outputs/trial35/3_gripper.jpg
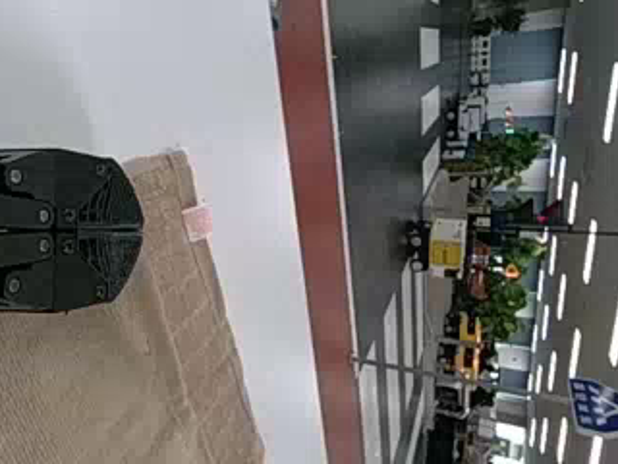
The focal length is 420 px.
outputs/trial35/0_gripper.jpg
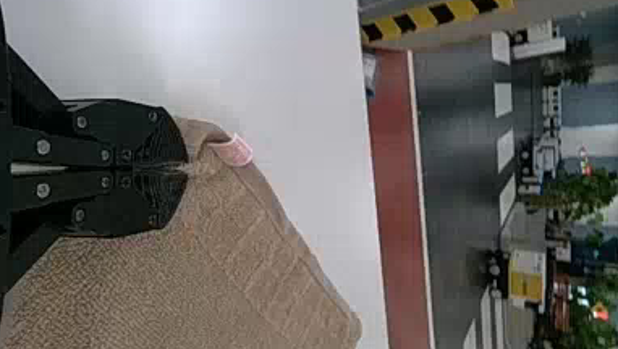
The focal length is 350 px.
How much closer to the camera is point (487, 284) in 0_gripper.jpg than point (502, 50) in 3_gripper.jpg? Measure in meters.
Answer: 7.45m
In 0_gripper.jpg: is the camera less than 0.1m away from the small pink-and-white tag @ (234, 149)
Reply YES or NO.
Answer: NO
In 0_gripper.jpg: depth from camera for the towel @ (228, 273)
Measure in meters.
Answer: Approximately 0.26m
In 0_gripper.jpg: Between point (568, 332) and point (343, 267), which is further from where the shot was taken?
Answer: Point (568, 332)
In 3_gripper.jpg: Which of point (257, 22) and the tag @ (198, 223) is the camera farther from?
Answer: Point (257, 22)
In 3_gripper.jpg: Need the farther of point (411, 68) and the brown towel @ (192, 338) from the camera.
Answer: Point (411, 68)
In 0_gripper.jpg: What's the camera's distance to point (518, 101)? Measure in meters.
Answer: Approximately 7.77m
